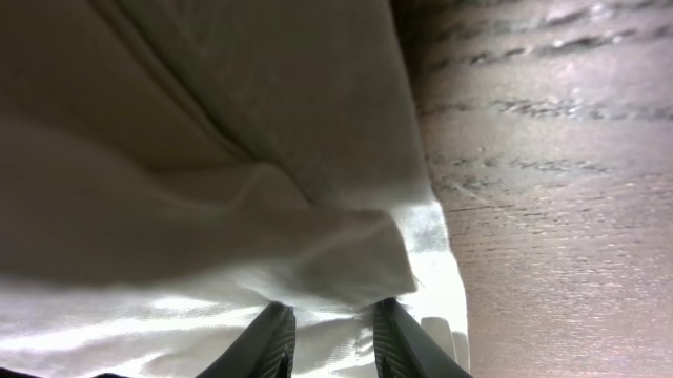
Question: The surface at (x=519, y=351) to the surface at (x=488, y=228), how far? Answer in a sentence.
Answer: Between the surface at (x=519, y=351) and the surface at (x=488, y=228), the distance is 112 mm.

Question: Are the camera and the surface at (x=510, y=233) separated by more than 100 mm? (yes/no)
Answer: No

Question: What's the distance to the surface at (x=339, y=294) from the camera position? Answer in a sentence.
Answer: The camera's distance to the surface at (x=339, y=294) comes out to 81 mm.

Question: I need the actual distance from the surface at (x=506, y=303) to the surface at (x=629, y=20), not the on-screen one. Answer in a sentence.
Answer: The segment joining the surface at (x=506, y=303) and the surface at (x=629, y=20) has a length of 85 mm.

Question: Range to the surface at (x=629, y=20)? Answer in a sentence.
Answer: From the viewpoint of this photo, the surface at (x=629, y=20) is 31 mm away.

Question: What depth does the camera see the surface at (x=447, y=224) at? Answer in a sentence.
Answer: Along the camera's viewing axis, the surface at (x=447, y=224) is 64 mm out.

Question: I'd like to know which is nearer the camera: the surface at (x=506, y=303) or the surface at (x=519, y=351). Answer in a sentence.
Answer: In this photo, of the surface at (x=506, y=303) and the surface at (x=519, y=351), the one closer to the camera is the surface at (x=506, y=303).

